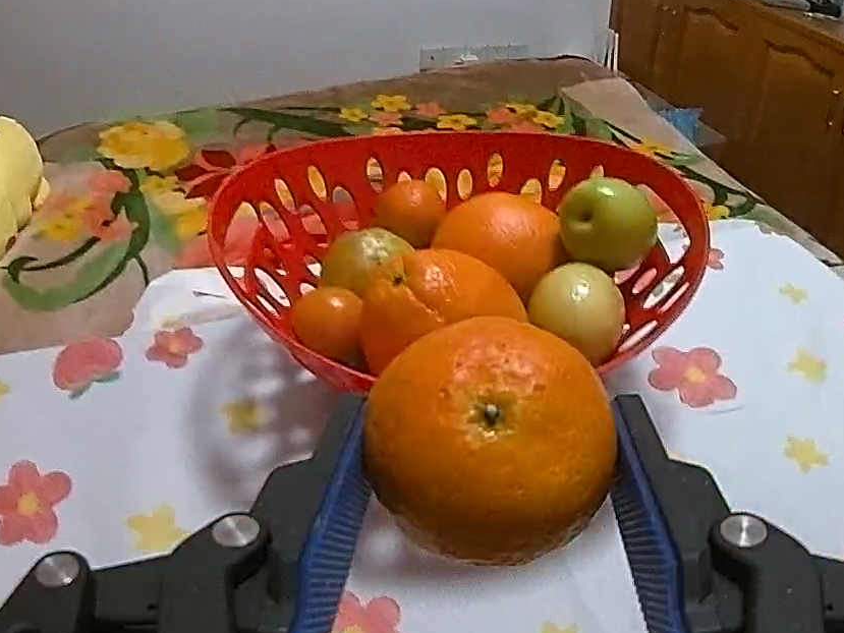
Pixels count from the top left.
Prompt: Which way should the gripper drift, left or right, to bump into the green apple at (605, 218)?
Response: Right

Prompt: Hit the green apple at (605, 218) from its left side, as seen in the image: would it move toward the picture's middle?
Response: No

